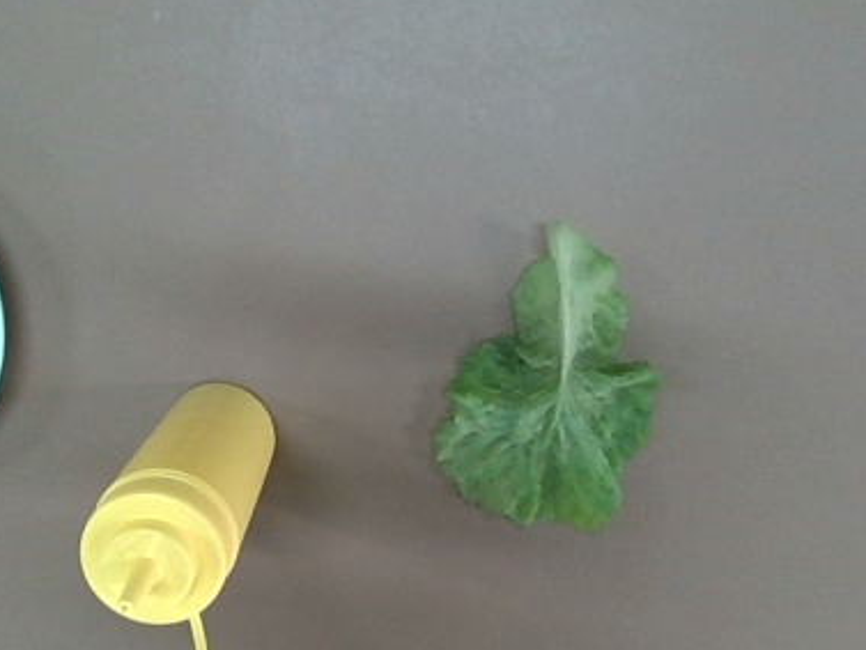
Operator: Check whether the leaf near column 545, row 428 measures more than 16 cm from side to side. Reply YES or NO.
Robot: NO
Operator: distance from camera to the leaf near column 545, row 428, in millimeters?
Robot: 491
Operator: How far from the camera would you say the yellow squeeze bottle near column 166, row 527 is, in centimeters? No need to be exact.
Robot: 36
